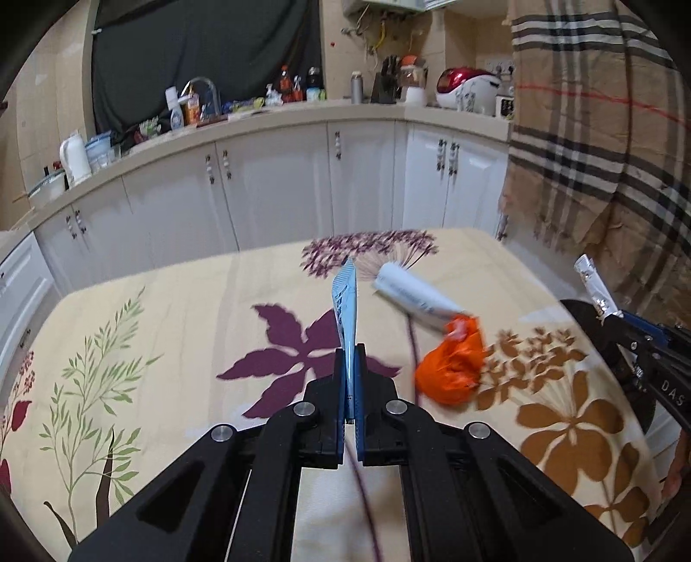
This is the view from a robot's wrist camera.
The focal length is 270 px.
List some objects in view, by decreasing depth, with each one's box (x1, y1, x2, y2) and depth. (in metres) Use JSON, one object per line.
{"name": "grey thermos bottle", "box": [351, 71, 364, 105], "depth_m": 1.191}
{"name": "black knife block", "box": [371, 73, 398, 104], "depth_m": 1.108}
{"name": "blender", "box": [399, 55, 428, 107], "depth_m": 0.949}
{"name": "red and white rice cooker", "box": [436, 67, 501, 116], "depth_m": 0.708}
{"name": "light blue tube", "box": [373, 262, 463, 330], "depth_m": 0.212}
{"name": "orange plastic bag", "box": [415, 314, 485, 405], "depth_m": 0.149}

